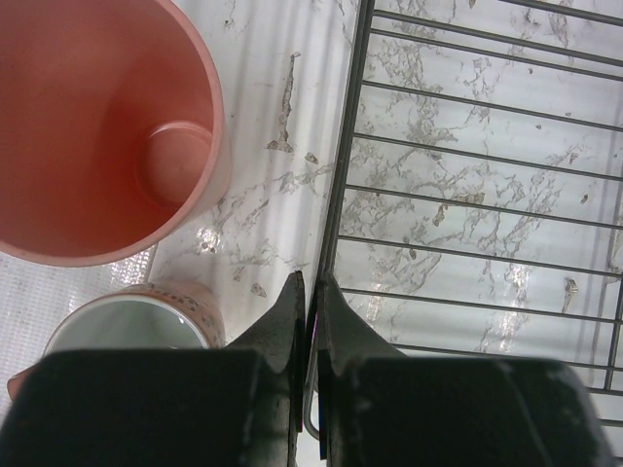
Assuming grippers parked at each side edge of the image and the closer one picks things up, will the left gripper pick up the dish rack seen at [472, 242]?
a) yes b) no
b
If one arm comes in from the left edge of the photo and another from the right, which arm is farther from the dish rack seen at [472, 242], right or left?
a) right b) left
b
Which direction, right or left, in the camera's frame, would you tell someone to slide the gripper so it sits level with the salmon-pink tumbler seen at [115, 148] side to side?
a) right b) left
b
